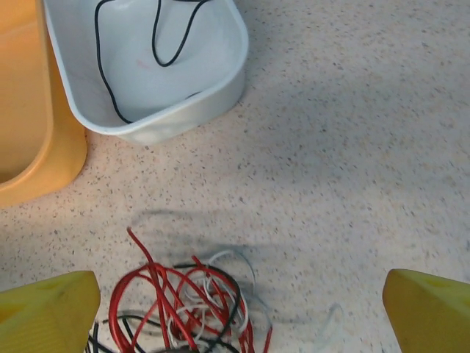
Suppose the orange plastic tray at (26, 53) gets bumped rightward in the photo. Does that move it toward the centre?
Yes
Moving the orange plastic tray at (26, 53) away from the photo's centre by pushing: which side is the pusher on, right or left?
Right
